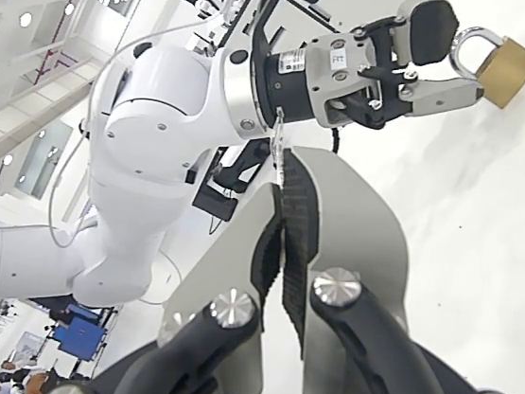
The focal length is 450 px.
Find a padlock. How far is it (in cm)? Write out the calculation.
Location: (508, 65)
Edge pixels: (475, 79), (506, 38)
Size in the image = √((506 - 475)² + (79 - 38)²) = 51 px
Physical size ≈ 3.6 cm
Depth = focal length · physical size / size in the image = 450 · 3.6 / 51 = 31.8 cm
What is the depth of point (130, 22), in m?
5.787
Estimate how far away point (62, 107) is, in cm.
562.8
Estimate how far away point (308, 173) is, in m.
0.110
